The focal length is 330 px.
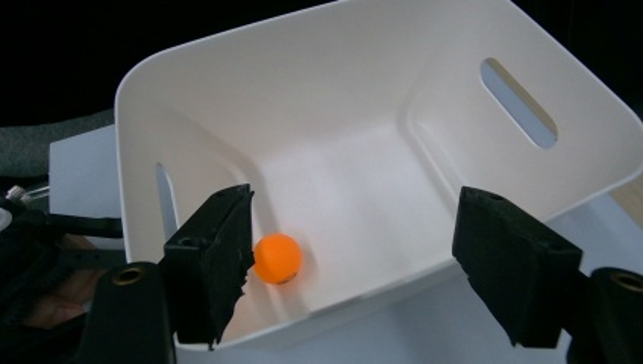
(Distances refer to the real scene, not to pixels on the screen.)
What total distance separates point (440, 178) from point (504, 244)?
25.0 centimetres

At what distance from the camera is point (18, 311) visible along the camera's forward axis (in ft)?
0.615

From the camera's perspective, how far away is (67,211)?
31.4 centimetres

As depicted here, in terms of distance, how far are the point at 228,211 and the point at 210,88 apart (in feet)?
0.597

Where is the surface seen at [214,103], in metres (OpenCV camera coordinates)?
(-0.080, -0.060, 0.250)

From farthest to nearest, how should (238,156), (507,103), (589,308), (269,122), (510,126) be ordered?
1. (507,103)
2. (238,156)
3. (269,122)
4. (510,126)
5. (589,308)

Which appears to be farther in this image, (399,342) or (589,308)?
(399,342)

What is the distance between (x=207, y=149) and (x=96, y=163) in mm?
148

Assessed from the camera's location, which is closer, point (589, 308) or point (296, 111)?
point (589, 308)

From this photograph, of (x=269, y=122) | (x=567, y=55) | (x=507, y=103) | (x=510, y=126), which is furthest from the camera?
(x=507, y=103)

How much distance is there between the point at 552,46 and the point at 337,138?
0.188 meters

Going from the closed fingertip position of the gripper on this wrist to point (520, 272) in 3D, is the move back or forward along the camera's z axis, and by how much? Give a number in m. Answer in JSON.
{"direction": "back", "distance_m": 0.040}

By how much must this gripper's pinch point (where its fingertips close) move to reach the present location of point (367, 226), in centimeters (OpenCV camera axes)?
(3.4, 3.1, 18.6)

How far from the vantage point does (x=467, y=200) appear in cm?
9.2

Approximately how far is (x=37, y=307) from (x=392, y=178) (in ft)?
0.931

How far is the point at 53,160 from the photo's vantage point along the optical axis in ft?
1.120

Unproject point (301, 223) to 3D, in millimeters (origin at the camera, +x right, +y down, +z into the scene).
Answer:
(-18, 37, 302)

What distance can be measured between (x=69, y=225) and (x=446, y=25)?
0.998 ft

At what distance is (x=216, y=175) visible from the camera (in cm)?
29.9

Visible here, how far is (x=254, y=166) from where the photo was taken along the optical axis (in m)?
0.322

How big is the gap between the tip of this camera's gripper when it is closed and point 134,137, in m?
0.144

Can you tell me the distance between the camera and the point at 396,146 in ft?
1.104

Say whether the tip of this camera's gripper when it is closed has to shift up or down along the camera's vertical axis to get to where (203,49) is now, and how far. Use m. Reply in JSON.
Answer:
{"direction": "up", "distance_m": 0.095}

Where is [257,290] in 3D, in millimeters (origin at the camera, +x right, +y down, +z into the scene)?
(-53, 90, 275)

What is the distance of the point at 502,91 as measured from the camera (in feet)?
1.229

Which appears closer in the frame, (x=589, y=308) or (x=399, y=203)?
(x=589, y=308)

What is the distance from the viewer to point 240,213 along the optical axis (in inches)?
3.45
